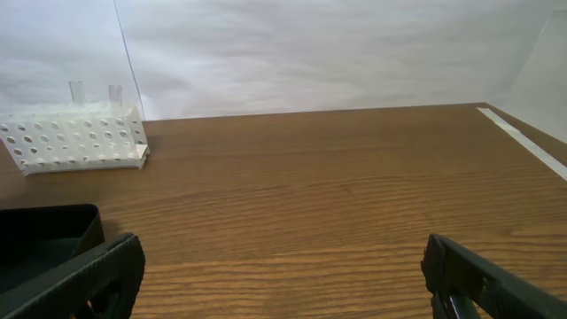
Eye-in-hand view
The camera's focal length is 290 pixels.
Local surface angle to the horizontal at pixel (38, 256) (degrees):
3
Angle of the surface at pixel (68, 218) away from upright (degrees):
7
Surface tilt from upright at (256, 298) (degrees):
90
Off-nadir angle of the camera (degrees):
58
